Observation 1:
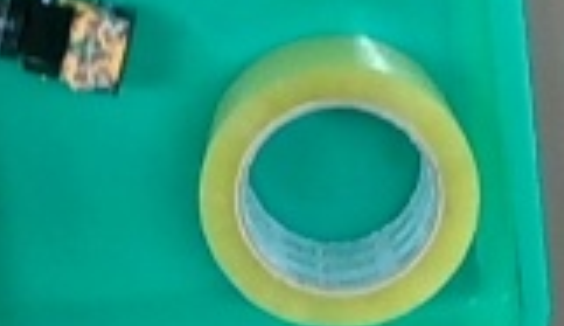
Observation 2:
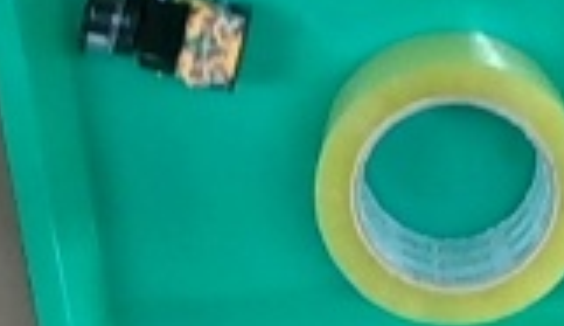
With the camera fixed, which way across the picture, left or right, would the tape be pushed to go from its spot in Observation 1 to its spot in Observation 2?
right
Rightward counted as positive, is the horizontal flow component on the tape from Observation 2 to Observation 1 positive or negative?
negative
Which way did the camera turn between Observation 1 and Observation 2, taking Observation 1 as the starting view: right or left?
left
